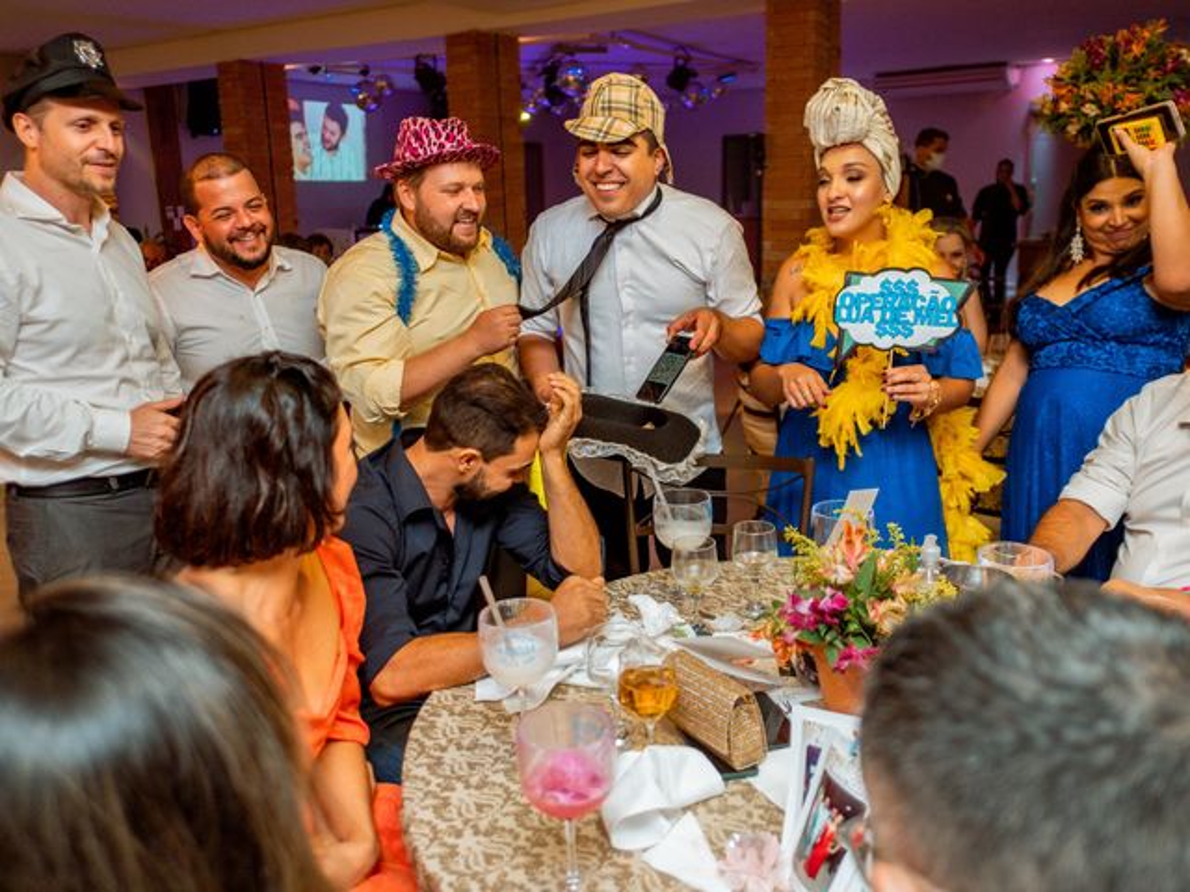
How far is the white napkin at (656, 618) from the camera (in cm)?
170.9
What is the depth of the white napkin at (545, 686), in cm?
151.6
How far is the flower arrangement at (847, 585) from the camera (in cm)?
128.3
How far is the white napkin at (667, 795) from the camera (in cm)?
117.4
